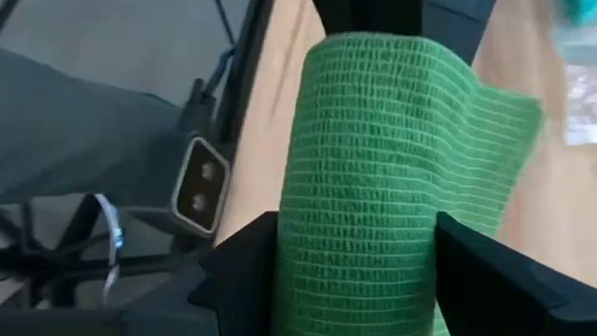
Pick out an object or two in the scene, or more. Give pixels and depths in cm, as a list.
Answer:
- roll (349,294): 8.3 cm

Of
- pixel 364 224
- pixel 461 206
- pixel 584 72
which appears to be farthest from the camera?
pixel 584 72

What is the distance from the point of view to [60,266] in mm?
995

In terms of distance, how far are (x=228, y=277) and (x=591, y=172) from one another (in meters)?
0.216

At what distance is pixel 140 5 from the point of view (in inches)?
55.43

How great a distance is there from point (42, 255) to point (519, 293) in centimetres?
115.9

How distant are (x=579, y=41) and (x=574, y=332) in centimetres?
25.0

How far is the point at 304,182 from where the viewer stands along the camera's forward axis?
0.088m

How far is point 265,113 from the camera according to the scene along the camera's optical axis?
0.255 m

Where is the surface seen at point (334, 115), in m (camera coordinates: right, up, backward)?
(0.008, 0.012, -0.086)

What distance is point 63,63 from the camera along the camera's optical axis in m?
1.360

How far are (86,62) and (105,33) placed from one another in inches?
5.04

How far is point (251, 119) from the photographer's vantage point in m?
0.255

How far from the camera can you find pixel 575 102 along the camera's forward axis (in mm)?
217

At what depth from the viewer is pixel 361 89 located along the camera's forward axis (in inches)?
3.35

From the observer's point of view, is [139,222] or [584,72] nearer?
[139,222]

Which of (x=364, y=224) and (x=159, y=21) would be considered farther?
(x=159, y=21)

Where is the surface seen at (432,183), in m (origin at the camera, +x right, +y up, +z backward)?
(0.031, -0.004, -0.089)
